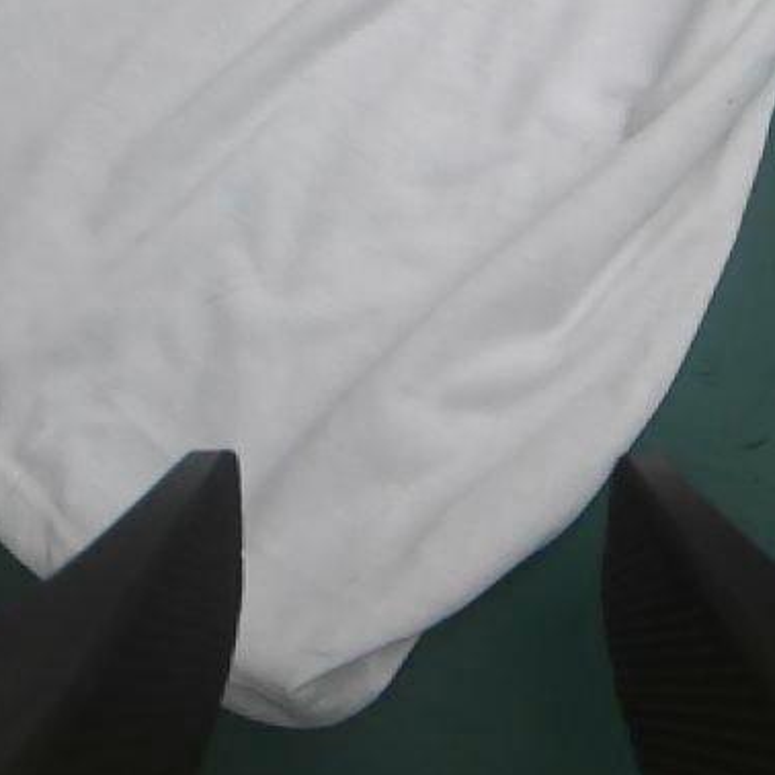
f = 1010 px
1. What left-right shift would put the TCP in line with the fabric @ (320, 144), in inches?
Left 1.2 in.
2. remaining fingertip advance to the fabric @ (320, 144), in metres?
0.211 m.
